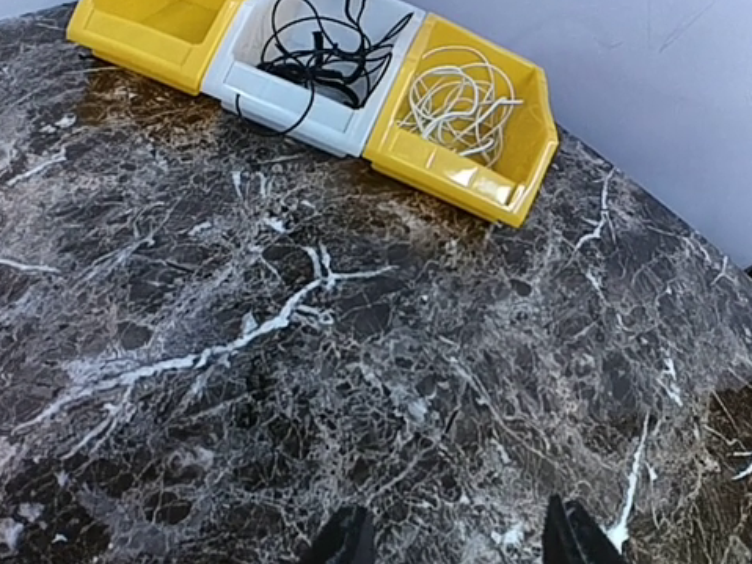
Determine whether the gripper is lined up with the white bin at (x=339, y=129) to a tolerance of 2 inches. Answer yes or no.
No.

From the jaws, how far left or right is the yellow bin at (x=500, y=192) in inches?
Right: 1.3 inches.

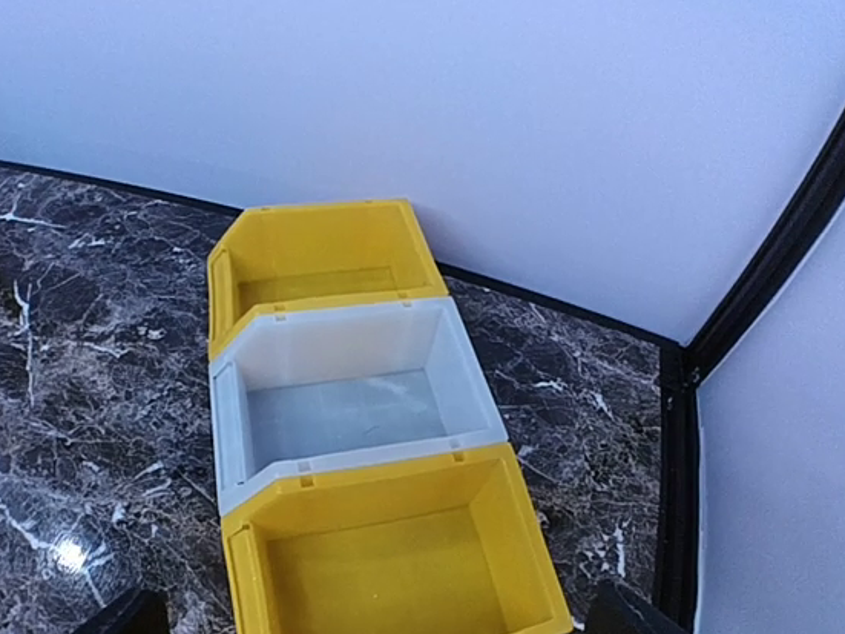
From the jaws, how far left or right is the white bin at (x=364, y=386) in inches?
Left: 0.4 inches.

